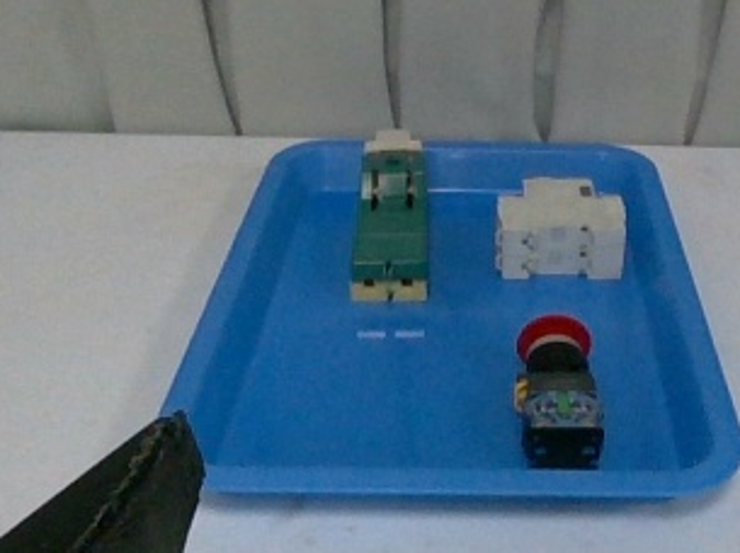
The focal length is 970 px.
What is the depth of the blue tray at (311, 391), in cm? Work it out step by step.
True size ≈ 25.7 cm
Opposite edges: (201, 316), (703, 323)
Size in pixels = √((703 − 201)² + (323 − 316)²) = 502 px
Depth = focal length × true size ÷ size in pixels = 970 × 25.7 ÷ 502 = 49.7 cm
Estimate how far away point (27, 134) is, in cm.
73.8
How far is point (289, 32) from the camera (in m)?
0.685
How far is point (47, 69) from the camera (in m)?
0.712
